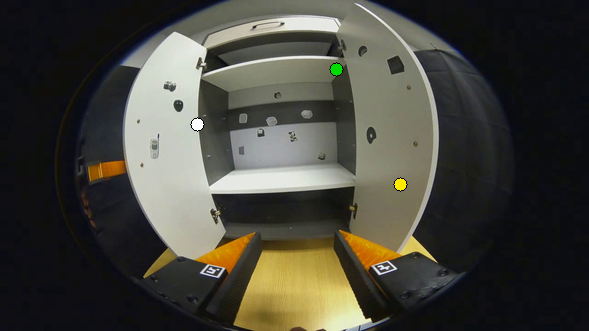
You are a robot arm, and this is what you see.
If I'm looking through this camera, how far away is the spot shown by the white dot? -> ~0.378m.
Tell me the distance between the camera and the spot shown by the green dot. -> ~0.420m.
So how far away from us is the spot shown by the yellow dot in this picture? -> ~0.206m.
